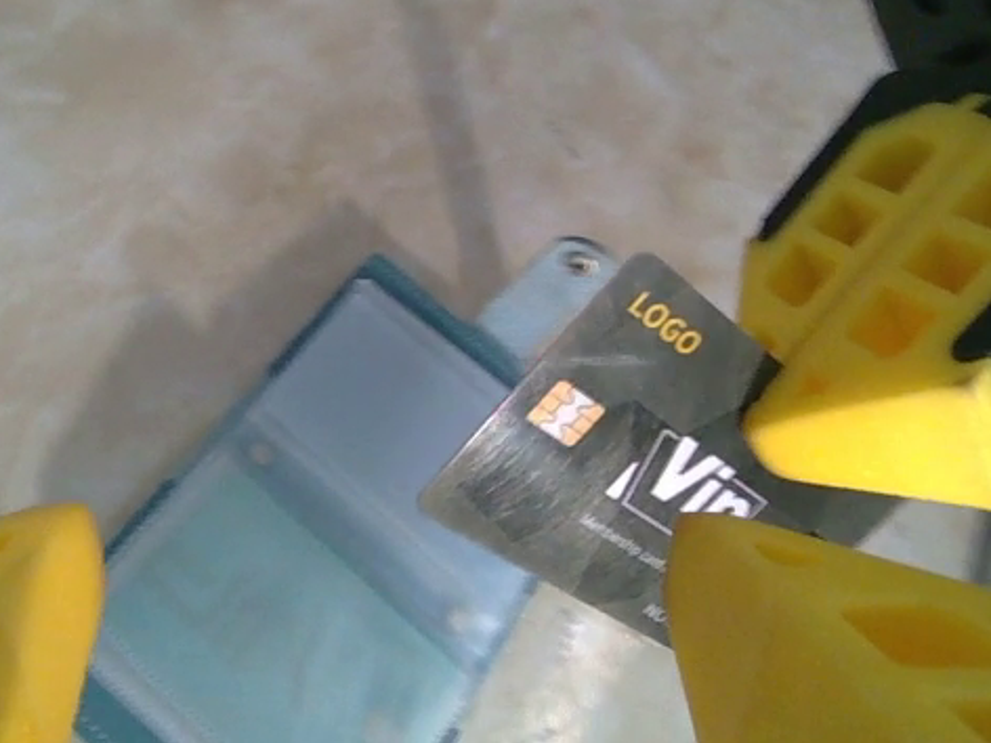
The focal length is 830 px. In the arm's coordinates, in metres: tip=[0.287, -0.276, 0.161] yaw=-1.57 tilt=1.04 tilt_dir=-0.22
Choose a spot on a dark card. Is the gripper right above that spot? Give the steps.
Dark card: at (601, 435)
Spot straight below the gripper: (192, 659)
Offset right in the image: about 0.043 m
Offset up in the image: about 0.024 m
Image right, in the arm's axes = (cos(yaw), sin(yaw)) = (cos(-1.57), sin(-1.57)) = (0.001, -1.000)
Image up, in the arm's axes = (-sin(yaw), cos(yaw)) = (1.000, 0.001)
Move = offset right * image right + offset up * image up = 0.043 * (0.001, -1.000) + 0.024 * (1.000, 0.001) = (0.024, -0.043) m
Target = tip + move = (0.287, -0.276) + (0.024, -0.043) = (0.311, -0.319) m
Length of the move = sqrt(0.024^2 + (-0.043)^2) = 0.049 m
Lined up (within 0.02 m)? 0.049 >= 0.02, so no
